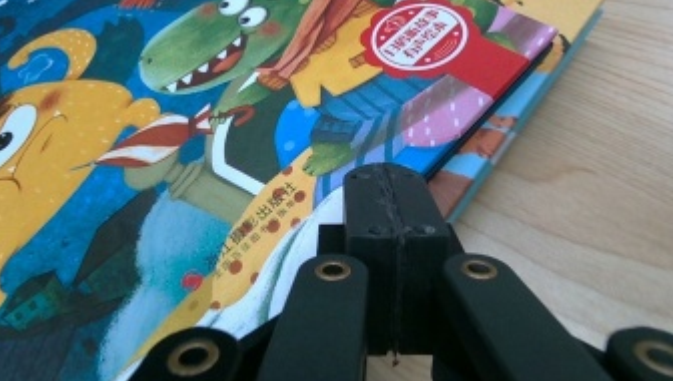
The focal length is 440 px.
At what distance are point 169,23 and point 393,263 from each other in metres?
0.146

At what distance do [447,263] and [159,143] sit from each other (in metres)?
0.104

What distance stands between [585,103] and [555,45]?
25mm

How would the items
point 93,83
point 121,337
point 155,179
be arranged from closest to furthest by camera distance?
point 121,337 < point 155,179 < point 93,83

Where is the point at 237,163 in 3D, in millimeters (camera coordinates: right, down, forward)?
(-29, -8, 129)

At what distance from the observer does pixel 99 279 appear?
118 mm

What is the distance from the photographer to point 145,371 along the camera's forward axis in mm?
53

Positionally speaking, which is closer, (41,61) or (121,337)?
(121,337)

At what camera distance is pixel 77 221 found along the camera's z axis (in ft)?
0.425

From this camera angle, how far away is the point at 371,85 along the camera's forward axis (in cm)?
13.5

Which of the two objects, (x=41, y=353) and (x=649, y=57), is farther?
(x=649, y=57)

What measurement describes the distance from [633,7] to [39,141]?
8.84 inches

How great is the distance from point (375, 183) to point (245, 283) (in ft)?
0.114

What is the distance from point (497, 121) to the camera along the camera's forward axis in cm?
12.5

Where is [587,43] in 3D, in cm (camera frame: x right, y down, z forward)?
(9.4, -5.5, 15.8)

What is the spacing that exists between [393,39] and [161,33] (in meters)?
0.092

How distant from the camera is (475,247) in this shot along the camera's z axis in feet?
0.427

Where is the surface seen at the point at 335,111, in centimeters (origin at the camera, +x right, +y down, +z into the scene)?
(0.0, -2.4, 13.2)

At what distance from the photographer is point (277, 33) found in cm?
15.6

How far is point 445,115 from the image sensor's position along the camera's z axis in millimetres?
124

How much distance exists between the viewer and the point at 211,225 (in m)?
0.120

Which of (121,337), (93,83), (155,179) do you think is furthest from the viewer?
(93,83)

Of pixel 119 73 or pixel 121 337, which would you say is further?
pixel 119 73
